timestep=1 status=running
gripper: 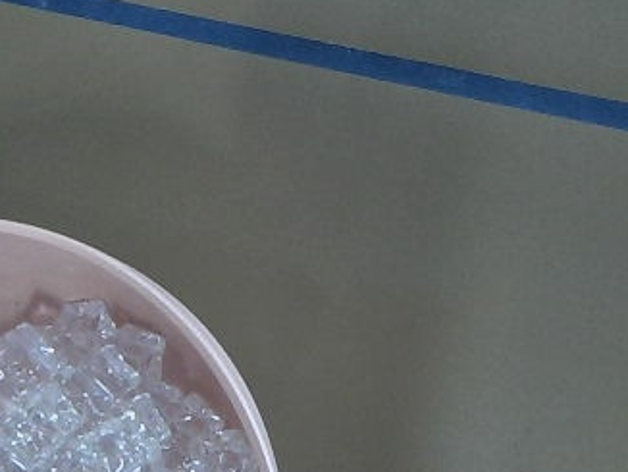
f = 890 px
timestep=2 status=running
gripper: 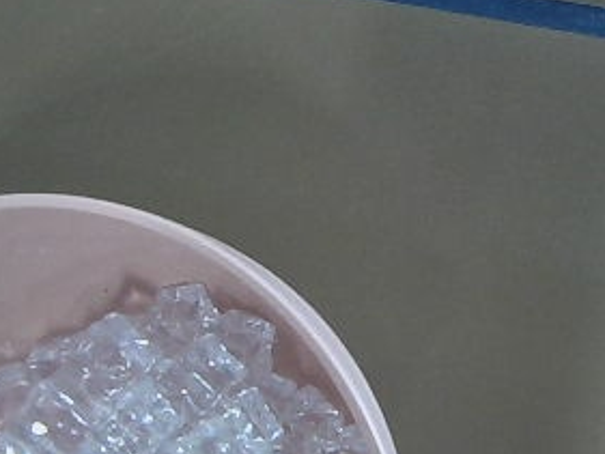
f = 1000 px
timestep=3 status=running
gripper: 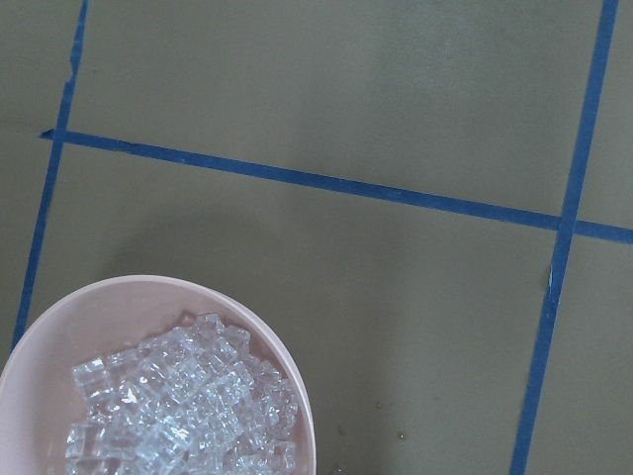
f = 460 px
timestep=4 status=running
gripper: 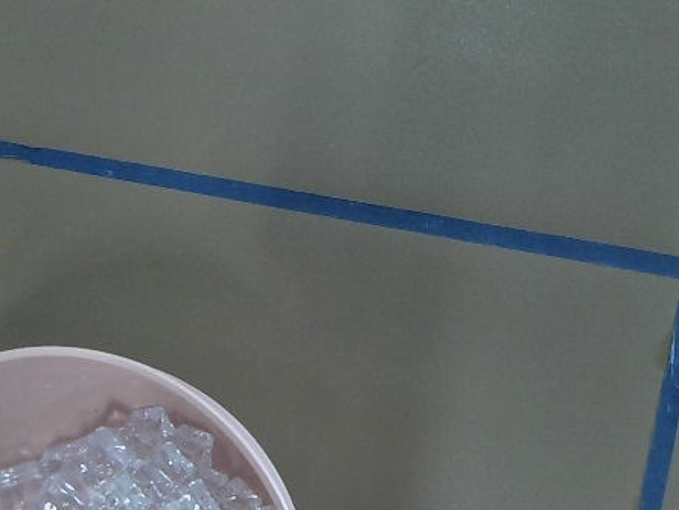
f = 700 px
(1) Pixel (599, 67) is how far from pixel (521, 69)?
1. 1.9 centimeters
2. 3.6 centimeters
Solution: 2
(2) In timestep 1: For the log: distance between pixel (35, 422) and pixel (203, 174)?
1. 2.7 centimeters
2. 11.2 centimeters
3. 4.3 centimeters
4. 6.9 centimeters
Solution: 2
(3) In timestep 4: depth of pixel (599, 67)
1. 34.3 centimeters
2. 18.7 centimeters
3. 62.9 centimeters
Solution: 1
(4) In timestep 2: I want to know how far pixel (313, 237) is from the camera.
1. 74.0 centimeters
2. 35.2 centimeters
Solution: 2
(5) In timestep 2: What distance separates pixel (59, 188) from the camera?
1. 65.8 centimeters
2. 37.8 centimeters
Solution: 2
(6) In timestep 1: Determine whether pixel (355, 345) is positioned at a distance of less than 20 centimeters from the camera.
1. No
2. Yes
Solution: 1
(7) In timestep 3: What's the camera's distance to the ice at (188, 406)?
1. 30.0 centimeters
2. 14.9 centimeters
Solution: 1
